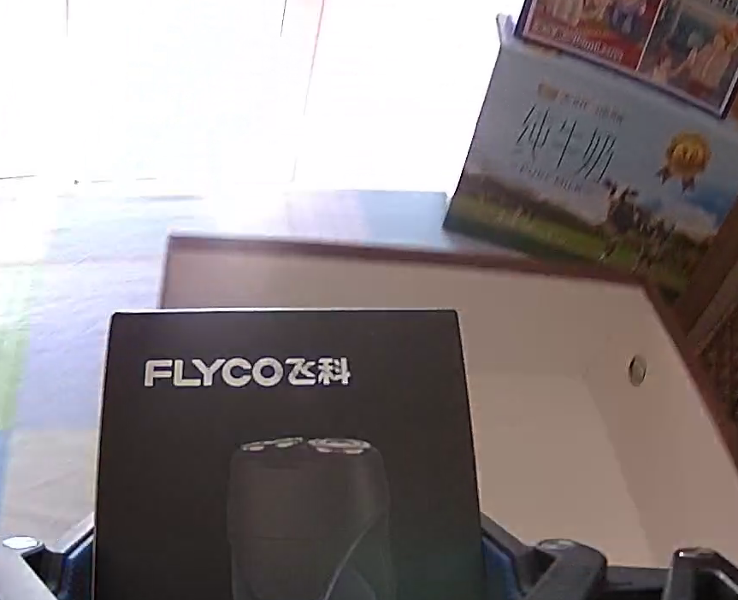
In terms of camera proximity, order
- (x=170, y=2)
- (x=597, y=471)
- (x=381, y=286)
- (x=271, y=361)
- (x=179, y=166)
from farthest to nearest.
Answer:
(x=179, y=166) → (x=170, y=2) → (x=597, y=471) → (x=381, y=286) → (x=271, y=361)

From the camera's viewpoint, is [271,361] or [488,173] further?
[488,173]

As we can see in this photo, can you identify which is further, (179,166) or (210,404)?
(179,166)

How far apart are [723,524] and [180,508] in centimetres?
36.6

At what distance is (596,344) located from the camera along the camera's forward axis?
1.601 ft

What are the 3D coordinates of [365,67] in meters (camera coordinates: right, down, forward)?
(0.002, -0.641, 1.679)

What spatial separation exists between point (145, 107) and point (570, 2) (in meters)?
1.421

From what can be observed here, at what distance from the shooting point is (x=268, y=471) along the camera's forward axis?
113mm

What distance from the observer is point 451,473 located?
0.400ft

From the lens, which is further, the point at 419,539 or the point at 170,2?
the point at 170,2

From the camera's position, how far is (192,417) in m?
0.120

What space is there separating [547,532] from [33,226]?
49.7 centimetres

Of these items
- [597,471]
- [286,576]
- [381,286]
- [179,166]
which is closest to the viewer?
[286,576]

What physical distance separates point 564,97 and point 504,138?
7.1 centimetres

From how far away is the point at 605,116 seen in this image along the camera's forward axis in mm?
542

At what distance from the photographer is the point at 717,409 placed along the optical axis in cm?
36.8

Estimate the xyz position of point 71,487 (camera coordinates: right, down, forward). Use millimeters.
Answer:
(-182, 115, 350)

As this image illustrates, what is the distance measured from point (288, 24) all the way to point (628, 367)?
4.655 ft

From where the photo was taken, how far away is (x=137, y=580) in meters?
0.104

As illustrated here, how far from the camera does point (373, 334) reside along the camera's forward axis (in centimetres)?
13.4

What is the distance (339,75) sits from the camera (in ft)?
5.534

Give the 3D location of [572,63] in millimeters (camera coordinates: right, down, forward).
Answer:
(186, -214, 527)
